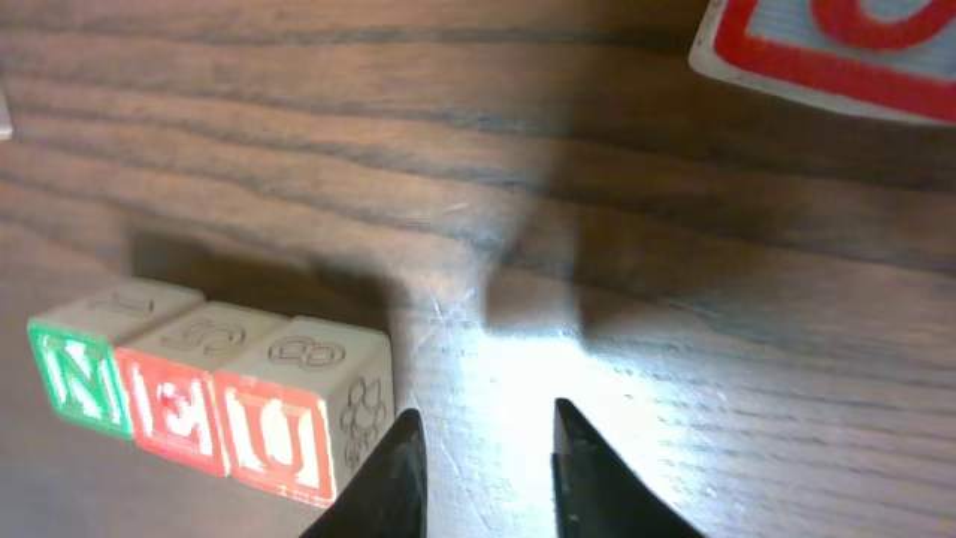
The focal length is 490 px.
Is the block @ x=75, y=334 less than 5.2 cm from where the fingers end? Nope.
